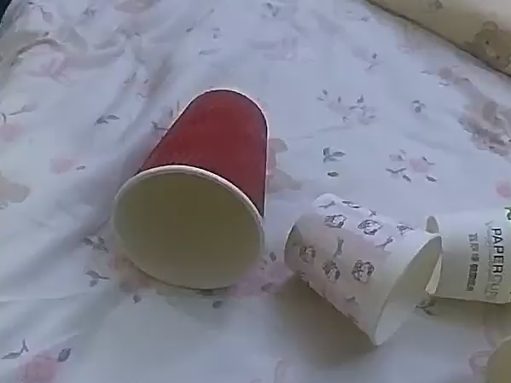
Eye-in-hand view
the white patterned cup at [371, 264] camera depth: 0.265 meters.
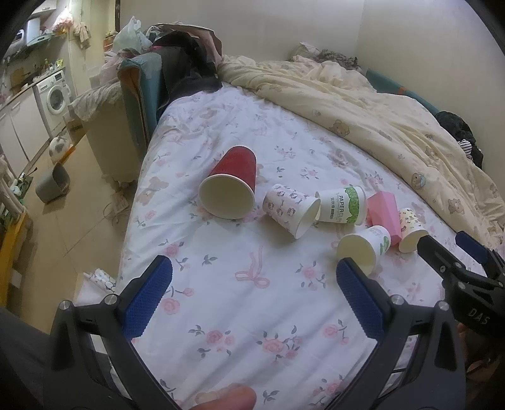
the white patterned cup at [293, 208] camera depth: 0.268 meters.
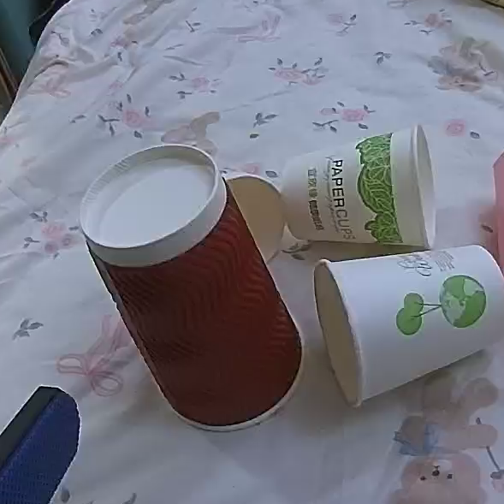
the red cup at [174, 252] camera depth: 0.185 meters.
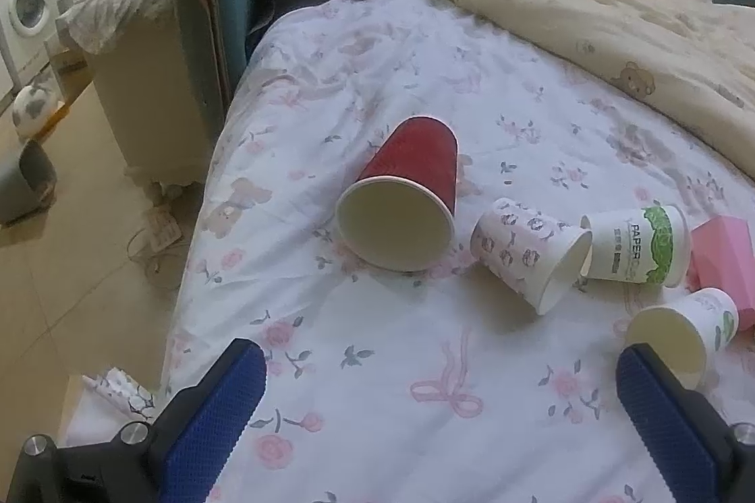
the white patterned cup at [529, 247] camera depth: 0.274 meters.
